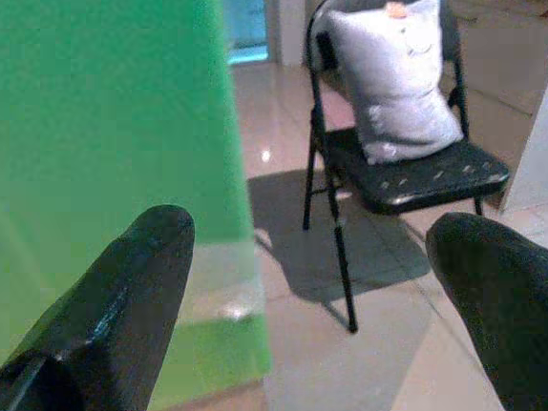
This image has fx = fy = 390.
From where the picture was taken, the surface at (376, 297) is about 1019 mm away.
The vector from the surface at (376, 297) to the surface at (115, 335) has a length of 1025 mm.
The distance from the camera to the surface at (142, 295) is 71 mm.
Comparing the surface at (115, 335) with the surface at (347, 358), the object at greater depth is the surface at (347, 358).
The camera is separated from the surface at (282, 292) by 1051 mm.
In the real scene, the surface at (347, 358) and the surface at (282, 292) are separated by 246 mm, point to point.
